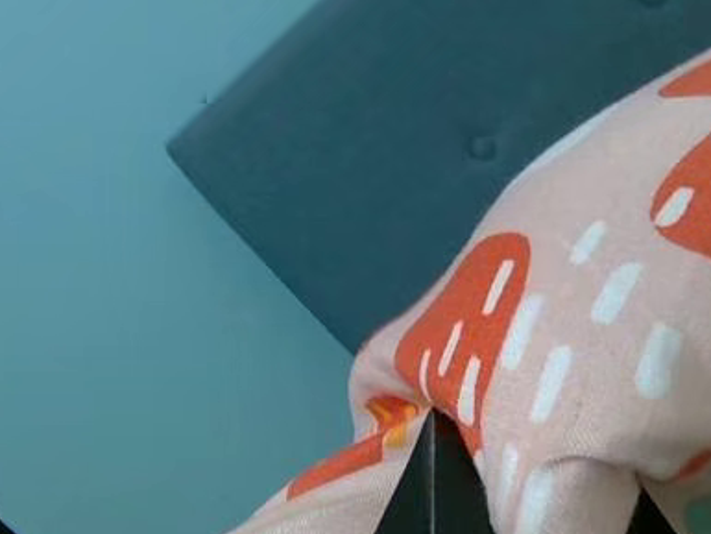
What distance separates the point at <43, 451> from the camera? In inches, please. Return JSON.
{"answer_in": 34.3}
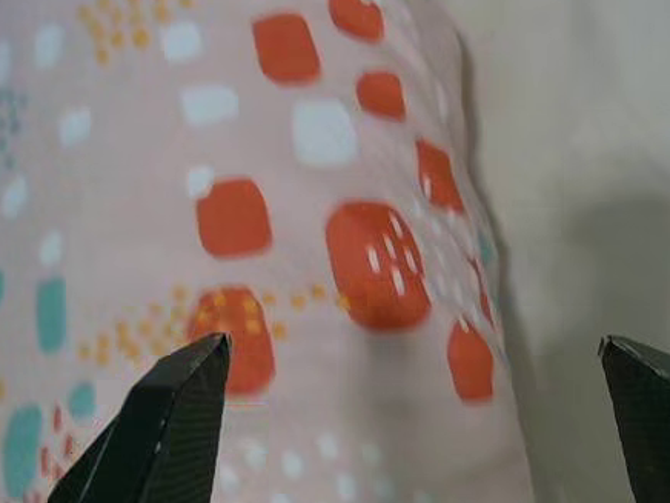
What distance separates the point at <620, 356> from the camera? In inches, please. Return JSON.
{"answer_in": 4.1}
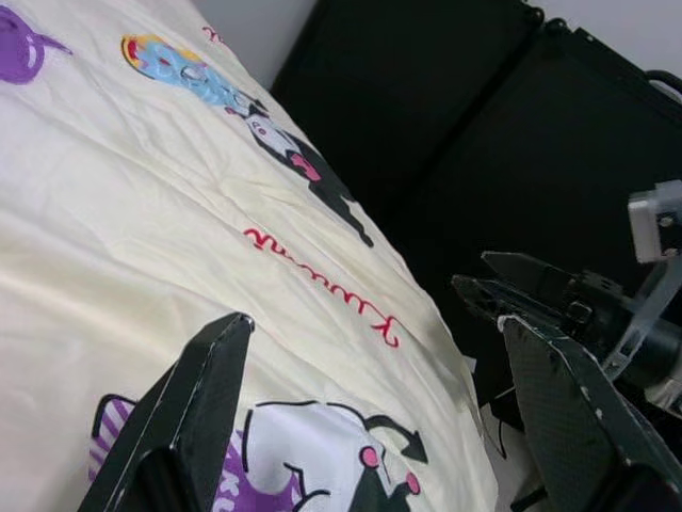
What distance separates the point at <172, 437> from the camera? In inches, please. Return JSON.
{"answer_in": 2.7}
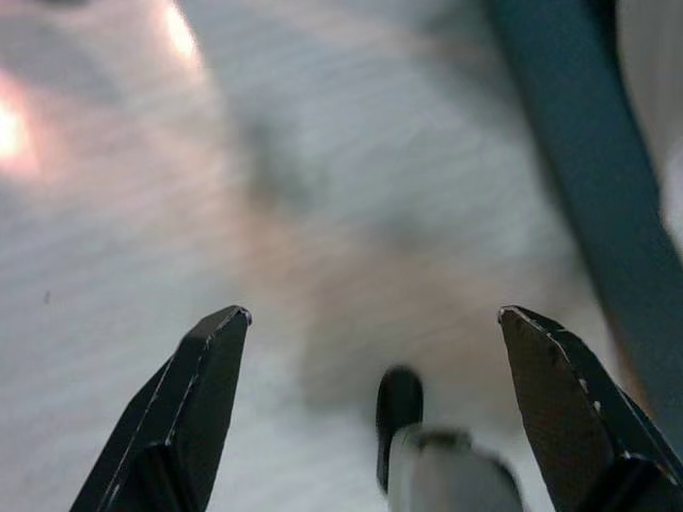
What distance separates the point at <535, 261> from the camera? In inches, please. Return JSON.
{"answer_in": 29.4}
